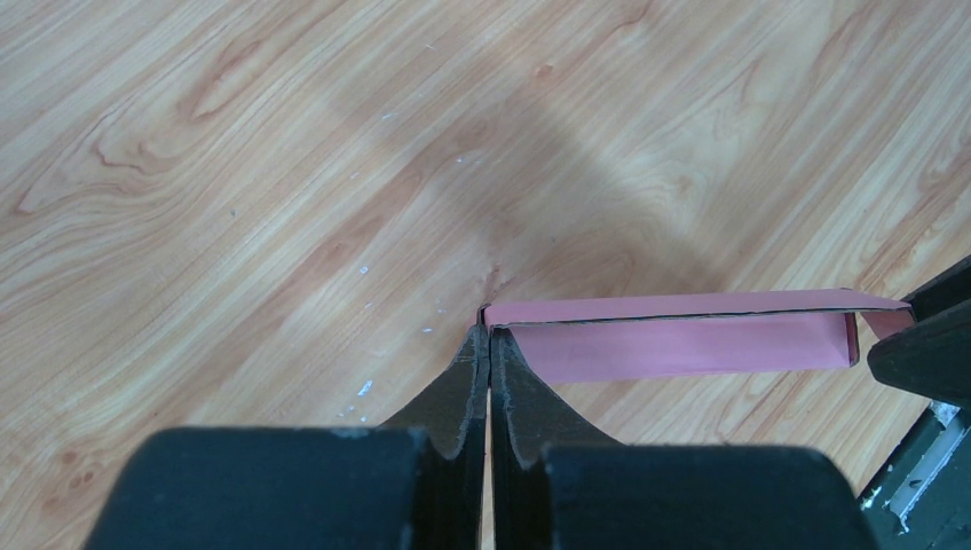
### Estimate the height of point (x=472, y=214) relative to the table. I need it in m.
0.000

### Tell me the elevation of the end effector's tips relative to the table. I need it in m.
0.082

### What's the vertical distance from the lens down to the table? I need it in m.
0.232

